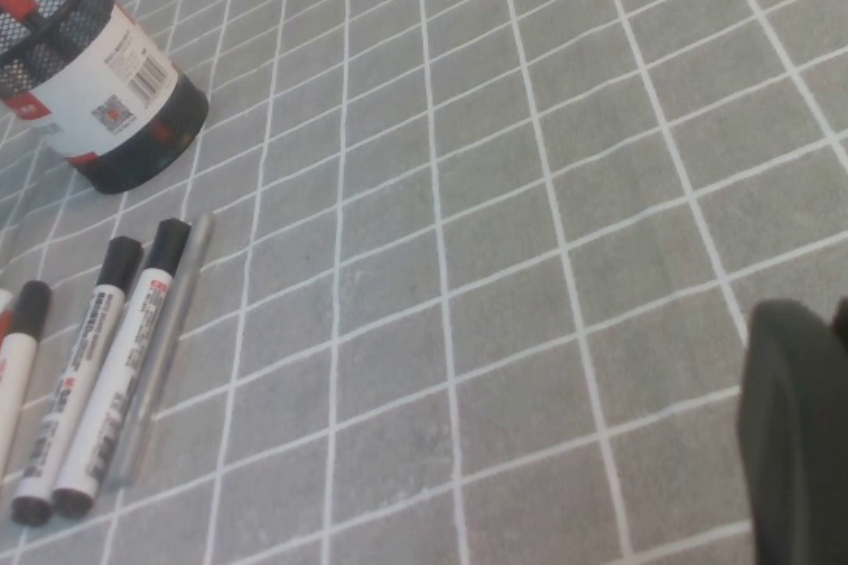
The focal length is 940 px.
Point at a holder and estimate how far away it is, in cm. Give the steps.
Pixel: (87, 83)
Opposite edges: (12, 113), (129, 15)
Size in pixels = √((129 - 12)² + (113 - 15)²) = 153 px
Real size ≈ 8.0 cm
Distance = focal length · real size / size in pixels = 940 · 8.0 / 153 = 49.2 cm
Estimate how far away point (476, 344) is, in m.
0.328
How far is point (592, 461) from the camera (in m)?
0.274
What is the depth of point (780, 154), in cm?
31.6
